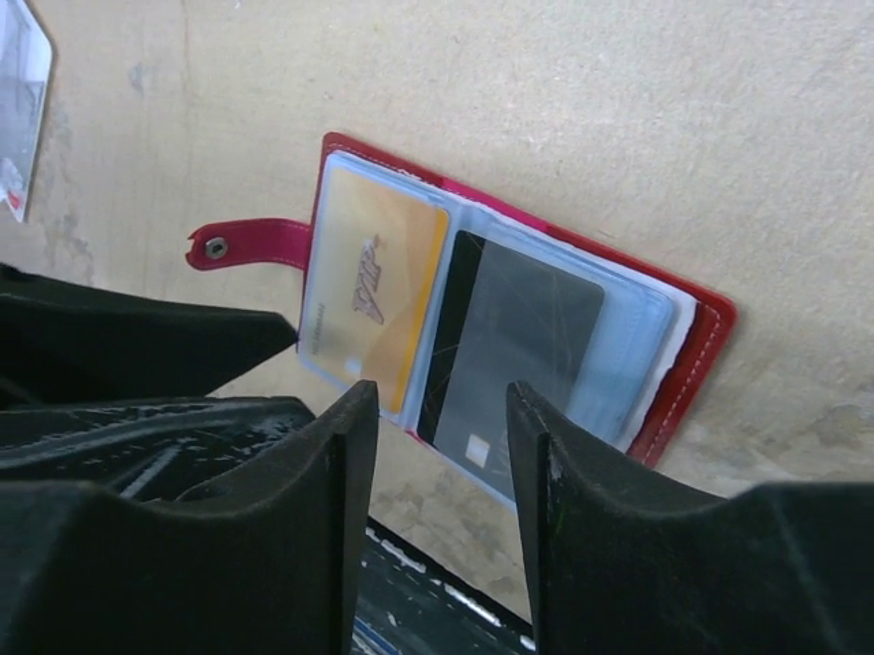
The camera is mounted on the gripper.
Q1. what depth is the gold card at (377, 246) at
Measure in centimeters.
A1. About 20.0 cm.

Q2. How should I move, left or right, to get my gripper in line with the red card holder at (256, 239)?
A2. Confirmed: left.

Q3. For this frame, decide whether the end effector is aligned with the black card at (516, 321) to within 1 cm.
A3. nope

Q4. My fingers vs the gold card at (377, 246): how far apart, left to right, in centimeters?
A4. Probably 2.4 cm left.

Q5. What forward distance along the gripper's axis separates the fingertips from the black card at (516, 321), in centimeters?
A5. 2.9 cm in the pointing direction.

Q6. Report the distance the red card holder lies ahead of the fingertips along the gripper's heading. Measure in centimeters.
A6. 8.8 cm more.

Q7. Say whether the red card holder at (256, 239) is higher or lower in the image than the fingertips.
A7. In the image, the red card holder at (256, 239) appears higher than the fingertips.

